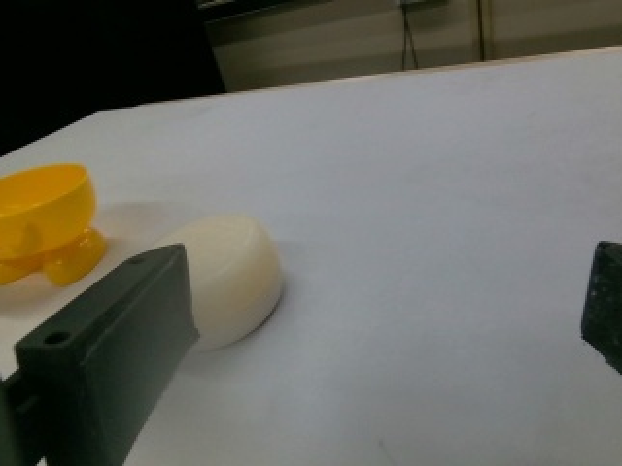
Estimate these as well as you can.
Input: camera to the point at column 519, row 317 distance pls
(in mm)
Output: Around 154 millimetres.
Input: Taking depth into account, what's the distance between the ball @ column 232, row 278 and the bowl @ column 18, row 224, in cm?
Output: About 15.0 centimetres apart.
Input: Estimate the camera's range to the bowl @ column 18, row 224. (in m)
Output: I'd say 0.247 metres.
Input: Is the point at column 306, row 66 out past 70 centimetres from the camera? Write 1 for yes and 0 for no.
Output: 1
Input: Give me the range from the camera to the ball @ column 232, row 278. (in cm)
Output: Looks like 17.5 centimetres.
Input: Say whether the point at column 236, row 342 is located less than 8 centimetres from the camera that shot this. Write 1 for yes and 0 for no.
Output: 0
